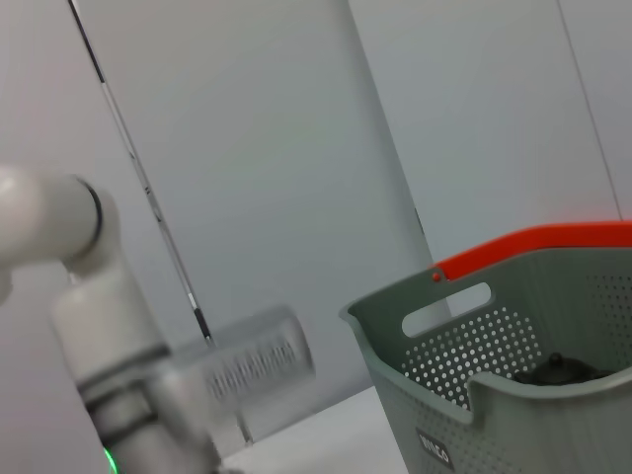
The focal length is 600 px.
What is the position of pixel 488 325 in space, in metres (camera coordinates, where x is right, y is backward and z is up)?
(0.184, -0.667, -0.096)

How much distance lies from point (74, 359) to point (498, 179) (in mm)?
507

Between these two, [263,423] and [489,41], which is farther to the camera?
[263,423]

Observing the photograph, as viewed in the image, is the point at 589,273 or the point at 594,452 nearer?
the point at 594,452

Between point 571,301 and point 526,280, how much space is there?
0.050 meters

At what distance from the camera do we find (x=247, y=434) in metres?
0.851

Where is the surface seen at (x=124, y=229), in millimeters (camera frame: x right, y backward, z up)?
(-262, -798, 13)

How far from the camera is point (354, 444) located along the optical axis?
0.730 metres

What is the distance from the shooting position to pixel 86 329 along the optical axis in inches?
17.64

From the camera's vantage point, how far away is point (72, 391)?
0.796 metres

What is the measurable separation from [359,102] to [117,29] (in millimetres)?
345

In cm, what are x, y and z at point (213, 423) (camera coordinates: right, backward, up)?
(-8.2, -45.7, -14.0)

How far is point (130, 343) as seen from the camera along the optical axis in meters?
0.455

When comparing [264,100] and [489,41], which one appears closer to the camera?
[489,41]

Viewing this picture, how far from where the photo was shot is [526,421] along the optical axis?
325 millimetres

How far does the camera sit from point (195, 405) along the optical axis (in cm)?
44.8

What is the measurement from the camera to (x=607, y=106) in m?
0.539

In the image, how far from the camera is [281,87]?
852 mm

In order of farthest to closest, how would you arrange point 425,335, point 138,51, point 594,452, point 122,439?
point 138,51 > point 425,335 > point 122,439 > point 594,452

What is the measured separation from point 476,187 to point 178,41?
0.439 meters

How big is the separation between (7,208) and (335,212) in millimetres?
530

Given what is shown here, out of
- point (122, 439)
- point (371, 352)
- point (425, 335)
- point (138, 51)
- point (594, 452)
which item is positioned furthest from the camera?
point (138, 51)

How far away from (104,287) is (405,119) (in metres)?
0.534
